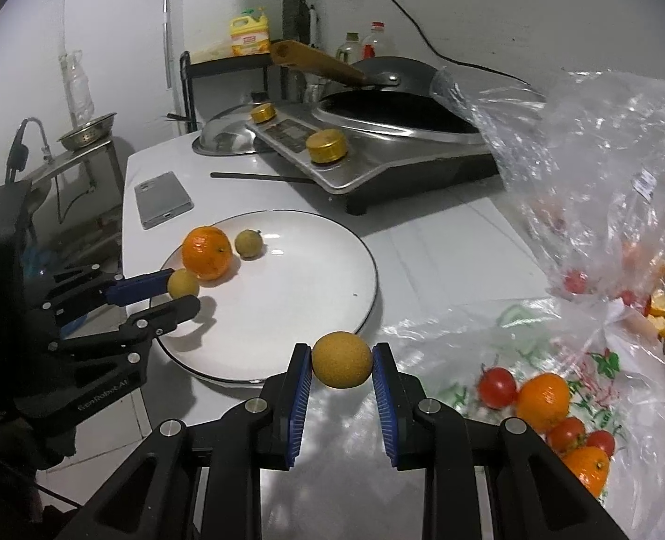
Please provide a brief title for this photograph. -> Robotic grippers handling fruit in a kitchen
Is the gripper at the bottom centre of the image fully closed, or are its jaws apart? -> Its jaws are apart, with a small round object held between them.
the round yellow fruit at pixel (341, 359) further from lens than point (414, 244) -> nope
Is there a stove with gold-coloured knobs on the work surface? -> Yes, a stove with gold-coloured knobs stands on the work surface.
